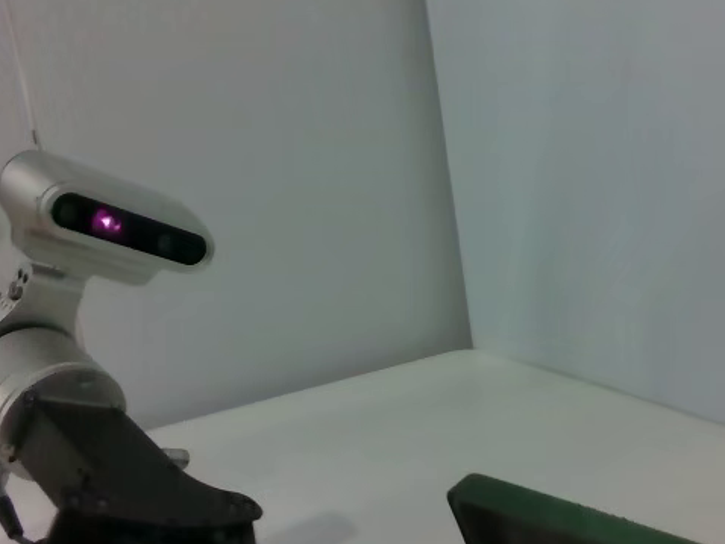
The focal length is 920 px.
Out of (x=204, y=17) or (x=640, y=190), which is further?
(x=204, y=17)

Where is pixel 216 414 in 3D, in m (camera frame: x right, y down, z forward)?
(-0.129, 0.126, 0.817)

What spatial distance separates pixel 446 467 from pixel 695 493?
0.168 meters

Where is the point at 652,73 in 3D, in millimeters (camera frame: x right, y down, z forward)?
(185, -126, 582)

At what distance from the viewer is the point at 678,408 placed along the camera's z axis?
650mm

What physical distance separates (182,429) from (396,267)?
255mm

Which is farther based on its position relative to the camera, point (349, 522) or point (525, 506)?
point (349, 522)

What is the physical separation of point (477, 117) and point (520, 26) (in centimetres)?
10.7

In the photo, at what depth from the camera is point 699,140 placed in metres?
0.559

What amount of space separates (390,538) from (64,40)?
445mm

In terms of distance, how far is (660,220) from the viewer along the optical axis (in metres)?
0.608

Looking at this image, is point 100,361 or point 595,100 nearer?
point 595,100

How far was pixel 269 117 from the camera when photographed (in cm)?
80.1

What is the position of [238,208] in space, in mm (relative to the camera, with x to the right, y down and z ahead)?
(-106, -55, 802)

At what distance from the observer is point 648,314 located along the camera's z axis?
647 mm

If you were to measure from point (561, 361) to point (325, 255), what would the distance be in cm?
23.8

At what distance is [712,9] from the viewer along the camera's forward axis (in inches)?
20.77

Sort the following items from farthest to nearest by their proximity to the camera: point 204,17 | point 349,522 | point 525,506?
1. point 204,17
2. point 349,522
3. point 525,506

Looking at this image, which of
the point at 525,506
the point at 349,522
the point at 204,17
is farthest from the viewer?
the point at 204,17

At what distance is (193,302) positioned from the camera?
2.617 ft

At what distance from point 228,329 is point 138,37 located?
253mm

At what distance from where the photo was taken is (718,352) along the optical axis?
594mm

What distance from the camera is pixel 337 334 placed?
87.5cm
